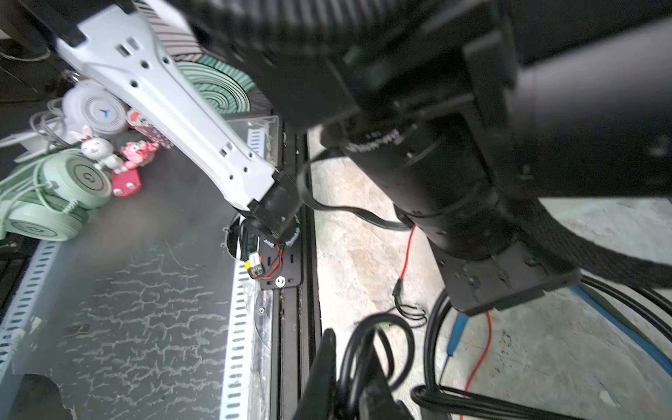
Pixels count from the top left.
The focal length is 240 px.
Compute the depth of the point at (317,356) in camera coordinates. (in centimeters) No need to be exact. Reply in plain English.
The camera sees the point at (317,356) at a depth of 8 cm.
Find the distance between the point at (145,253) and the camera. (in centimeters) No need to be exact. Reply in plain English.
The estimated depth of the point at (145,253) from the camera is 43 cm.
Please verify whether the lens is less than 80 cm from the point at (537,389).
yes
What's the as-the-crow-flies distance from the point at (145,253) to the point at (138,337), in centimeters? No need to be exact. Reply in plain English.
The real-world distance between the point at (145,253) and the point at (138,337) is approximately 13 cm.
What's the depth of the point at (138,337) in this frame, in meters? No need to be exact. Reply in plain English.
The point at (138,337) lies at roughly 0.37 m from the camera.
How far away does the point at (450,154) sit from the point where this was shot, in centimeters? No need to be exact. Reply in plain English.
In camera coordinates, the point at (450,154) has a depth of 9 cm.
